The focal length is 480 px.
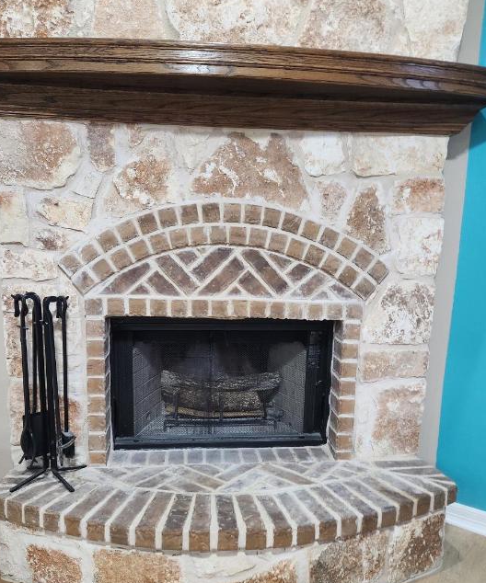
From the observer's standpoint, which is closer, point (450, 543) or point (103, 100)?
point (103, 100)

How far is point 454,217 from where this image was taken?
1.89 m

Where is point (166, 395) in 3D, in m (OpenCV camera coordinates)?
(-0.32, 0.44, 1.97)

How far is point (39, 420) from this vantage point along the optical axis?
1595 millimetres

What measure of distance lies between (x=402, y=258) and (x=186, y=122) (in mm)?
889

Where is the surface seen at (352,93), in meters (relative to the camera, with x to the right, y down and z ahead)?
(0.33, -0.61, 1.52)

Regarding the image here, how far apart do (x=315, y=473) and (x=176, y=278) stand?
86 centimetres

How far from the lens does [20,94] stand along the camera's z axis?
1.47m

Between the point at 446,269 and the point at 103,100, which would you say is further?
the point at 446,269

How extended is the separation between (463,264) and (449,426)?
654 mm

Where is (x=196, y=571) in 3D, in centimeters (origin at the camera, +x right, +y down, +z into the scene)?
(-14, 84, 140)

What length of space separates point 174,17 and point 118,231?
2.23 feet

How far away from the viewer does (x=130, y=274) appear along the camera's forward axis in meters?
1.64

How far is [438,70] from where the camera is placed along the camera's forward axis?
1490mm

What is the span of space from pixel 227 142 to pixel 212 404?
1019 mm

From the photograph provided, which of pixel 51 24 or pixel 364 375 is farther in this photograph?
pixel 364 375

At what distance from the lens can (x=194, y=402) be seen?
1966 mm

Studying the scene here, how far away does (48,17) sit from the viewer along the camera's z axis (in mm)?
1472

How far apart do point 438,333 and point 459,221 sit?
44 cm

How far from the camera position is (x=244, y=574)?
142 centimetres

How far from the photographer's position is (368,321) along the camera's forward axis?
5.78ft
